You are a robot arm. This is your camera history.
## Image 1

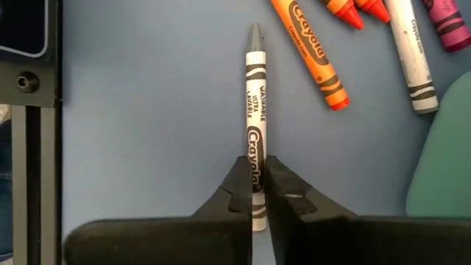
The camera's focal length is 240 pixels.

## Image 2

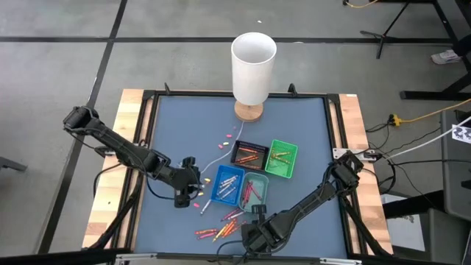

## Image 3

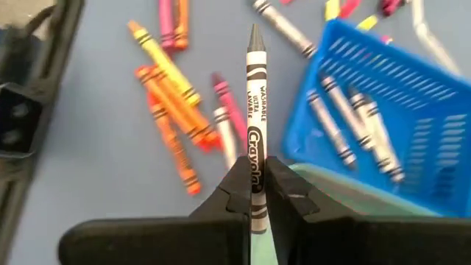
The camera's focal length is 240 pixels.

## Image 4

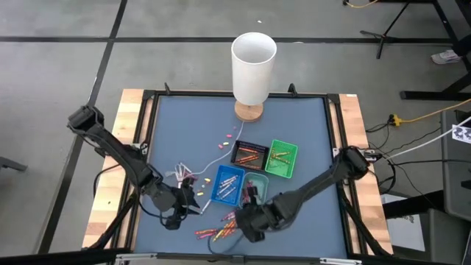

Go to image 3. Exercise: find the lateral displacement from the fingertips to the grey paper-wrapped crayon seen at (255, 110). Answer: 2mm to the left
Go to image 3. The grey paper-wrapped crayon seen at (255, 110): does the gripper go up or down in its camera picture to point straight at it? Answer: up
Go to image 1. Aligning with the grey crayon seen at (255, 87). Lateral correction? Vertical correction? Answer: 2mm to the left; 38mm up
